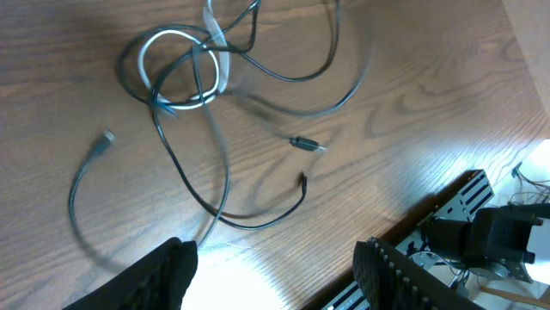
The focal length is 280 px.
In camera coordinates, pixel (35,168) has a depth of 29cm.
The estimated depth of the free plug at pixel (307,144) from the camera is 42cm.
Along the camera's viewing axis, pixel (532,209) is 35cm out.
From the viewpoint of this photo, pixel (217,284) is 35cm away.
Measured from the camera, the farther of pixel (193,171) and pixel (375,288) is pixel (193,171).
